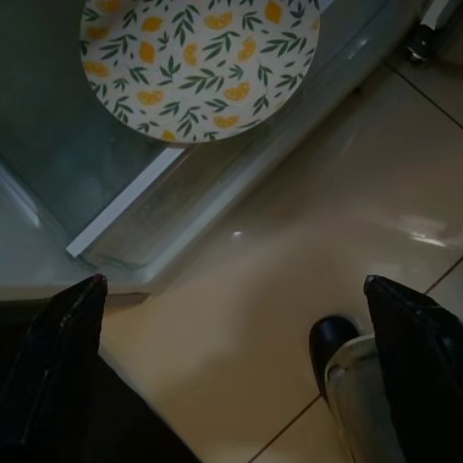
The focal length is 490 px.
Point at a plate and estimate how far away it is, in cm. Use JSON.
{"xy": [202, 29], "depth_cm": 27.6}
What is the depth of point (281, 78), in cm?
26.7
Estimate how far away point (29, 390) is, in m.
0.070
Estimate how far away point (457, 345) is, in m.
0.077
